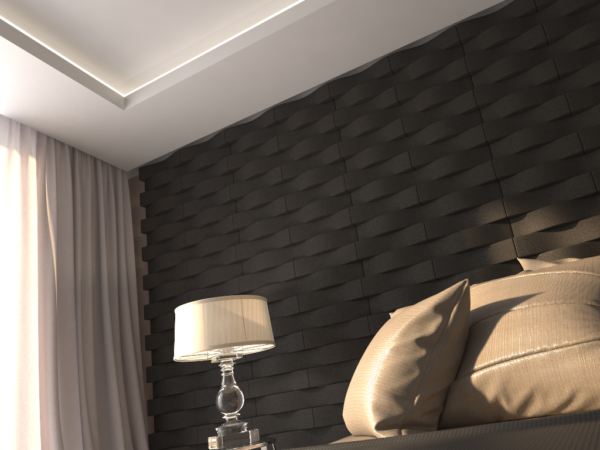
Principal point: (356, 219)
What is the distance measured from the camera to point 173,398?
10.4 feet

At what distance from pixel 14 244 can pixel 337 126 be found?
1.87 m

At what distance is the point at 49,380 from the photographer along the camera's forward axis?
104 inches

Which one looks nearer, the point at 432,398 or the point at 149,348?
the point at 432,398

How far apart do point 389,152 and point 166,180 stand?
65.8 inches

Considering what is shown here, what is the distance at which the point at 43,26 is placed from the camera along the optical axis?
254cm

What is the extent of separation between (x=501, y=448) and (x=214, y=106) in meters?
2.77

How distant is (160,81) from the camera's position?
2.92m

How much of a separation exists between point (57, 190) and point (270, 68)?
59.4 inches

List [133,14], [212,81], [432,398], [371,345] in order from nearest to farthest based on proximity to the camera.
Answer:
1. [432,398]
2. [371,345]
3. [133,14]
4. [212,81]

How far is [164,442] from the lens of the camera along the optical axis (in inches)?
122

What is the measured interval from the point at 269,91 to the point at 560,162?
1.69m

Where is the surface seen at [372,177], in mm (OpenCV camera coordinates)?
(86, -231, 2831)

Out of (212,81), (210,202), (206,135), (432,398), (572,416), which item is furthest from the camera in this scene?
(206,135)

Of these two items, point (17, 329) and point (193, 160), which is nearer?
point (17, 329)

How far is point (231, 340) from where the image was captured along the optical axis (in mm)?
2231

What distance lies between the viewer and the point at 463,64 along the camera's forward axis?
268 centimetres

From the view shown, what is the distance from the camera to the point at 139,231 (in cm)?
370

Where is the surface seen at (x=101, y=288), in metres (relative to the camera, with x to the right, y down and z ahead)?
(-1.59, 0.43, 3.21)

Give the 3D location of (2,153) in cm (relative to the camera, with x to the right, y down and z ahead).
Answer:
(-195, -37, 284)

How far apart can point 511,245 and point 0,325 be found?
8.29 ft

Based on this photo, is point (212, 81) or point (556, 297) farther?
point (212, 81)

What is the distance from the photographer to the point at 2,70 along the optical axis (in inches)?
99.6
